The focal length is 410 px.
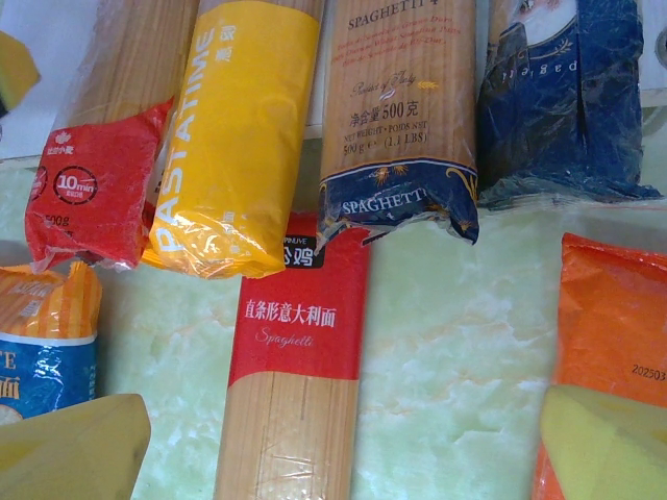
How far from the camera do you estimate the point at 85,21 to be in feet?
1.038

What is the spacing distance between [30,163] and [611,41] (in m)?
0.371

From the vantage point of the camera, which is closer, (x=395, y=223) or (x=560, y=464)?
(x=560, y=464)

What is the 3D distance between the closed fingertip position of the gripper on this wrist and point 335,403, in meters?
0.157

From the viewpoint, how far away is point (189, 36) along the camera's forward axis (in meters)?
0.256

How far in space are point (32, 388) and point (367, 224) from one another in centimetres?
25.9

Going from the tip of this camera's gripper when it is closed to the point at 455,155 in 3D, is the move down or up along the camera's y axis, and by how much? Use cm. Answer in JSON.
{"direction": "up", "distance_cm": 7.7}

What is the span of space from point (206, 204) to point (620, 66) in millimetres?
188

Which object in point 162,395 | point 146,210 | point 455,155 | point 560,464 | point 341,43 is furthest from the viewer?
point 162,395

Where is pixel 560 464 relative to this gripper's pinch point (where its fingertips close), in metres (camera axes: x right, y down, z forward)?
(0.046, 0.010, -0.006)

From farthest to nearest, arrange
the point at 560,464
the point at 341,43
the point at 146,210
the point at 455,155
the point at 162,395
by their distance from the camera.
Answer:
the point at 162,395 > the point at 146,210 > the point at 341,43 > the point at 455,155 > the point at 560,464

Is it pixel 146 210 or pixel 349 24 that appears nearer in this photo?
pixel 349 24

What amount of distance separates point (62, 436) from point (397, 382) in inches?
8.13

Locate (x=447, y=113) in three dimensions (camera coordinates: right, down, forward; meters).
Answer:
(0.048, -0.060, 0.175)

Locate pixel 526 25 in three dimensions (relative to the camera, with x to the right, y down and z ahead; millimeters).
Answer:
(82, -97, 172)

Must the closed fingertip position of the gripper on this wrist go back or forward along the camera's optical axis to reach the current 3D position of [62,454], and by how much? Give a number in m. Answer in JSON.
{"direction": "back", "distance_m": 0.026}

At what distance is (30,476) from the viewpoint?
0.198 ft

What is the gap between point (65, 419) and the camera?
7.7 cm

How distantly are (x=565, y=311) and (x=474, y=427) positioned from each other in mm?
85

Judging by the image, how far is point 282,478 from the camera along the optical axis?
0.234 m

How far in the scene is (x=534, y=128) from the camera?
0.525 feet

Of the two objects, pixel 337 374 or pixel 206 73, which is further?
pixel 337 374

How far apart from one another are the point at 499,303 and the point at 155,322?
250 mm

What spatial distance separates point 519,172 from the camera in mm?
164

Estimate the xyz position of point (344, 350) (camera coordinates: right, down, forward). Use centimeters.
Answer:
(0.5, 6.0, 24.5)

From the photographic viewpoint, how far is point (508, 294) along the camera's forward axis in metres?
0.243

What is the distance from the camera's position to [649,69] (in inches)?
7.13
